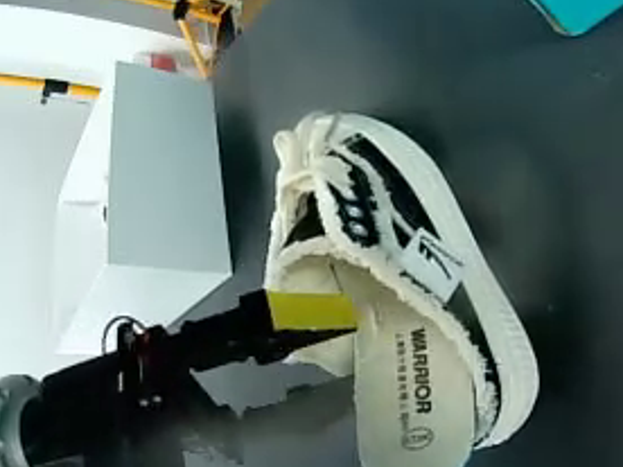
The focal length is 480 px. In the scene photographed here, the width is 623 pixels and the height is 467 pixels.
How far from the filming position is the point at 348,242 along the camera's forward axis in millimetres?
211

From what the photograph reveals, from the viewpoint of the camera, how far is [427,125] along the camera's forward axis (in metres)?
0.326

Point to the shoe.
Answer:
(371,226)

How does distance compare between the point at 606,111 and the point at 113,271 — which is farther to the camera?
the point at 113,271

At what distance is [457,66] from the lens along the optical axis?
12.22 inches

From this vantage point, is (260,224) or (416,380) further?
(260,224)

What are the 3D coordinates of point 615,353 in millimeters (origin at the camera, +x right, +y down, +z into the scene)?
(155, 52, 200)

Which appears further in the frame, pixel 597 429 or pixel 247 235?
pixel 247 235

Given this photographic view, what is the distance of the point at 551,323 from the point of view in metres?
0.233

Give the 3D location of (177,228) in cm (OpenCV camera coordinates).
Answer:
(-14.2, -0.8, 49.3)

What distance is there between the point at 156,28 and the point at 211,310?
202.8cm

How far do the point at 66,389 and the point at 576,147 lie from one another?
12.22 inches

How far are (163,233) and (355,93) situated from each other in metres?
0.240

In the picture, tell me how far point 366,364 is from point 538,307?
4.04 inches

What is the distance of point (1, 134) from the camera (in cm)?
161.9

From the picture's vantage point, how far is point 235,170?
53.9 centimetres

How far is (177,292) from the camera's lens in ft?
1.728

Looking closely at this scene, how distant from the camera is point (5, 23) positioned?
171.6cm
